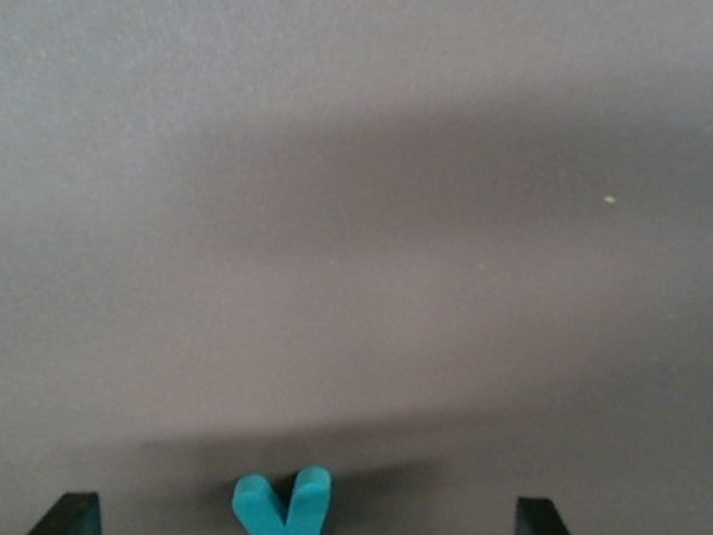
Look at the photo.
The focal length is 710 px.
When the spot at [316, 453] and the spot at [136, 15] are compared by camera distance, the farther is the spot at [316, 453].
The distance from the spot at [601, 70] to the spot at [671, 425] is 9 centimetres.
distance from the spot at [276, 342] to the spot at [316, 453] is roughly 3 centimetres
